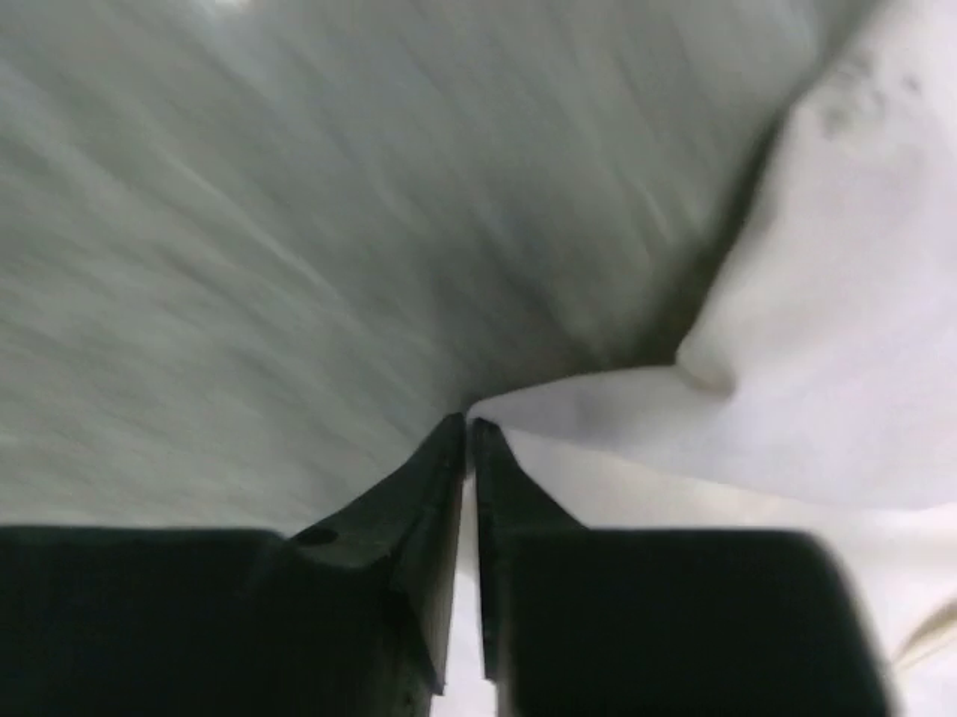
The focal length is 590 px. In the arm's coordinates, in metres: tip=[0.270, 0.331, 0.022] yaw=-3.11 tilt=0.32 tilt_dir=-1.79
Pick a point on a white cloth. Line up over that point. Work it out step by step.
White cloth: pixel (802, 411)
Going straight down, the gripper lands at: (467, 406)
Error right in the picture ≈ 0.090 m
Error up in the picture ≈ -0.002 m
Picture right, in the arm's axes = (cos(yaw), sin(yaw)) = (cos(-3.11), sin(-3.11)) = (-1.000, -0.032)
Picture up, in the arm's axes = (-sin(yaw), cos(yaw)) = (0.032, -1.000)
Move = error right × picture right + error up × picture up = 0.090 × (-1.000, -0.032) + (-0.002) × (0.032, -1.000) = (-0.090, -0.001) m
Goal = tip + move = (0.270, 0.331) + (-0.090, -0.001) = (0.180, 0.330) m
Length of the move = √((-0.090)² + (-0.001)²) = 0.090 m
Lined up before moving (within 0.02 m)? 0.090 ≥ 0.02, so no
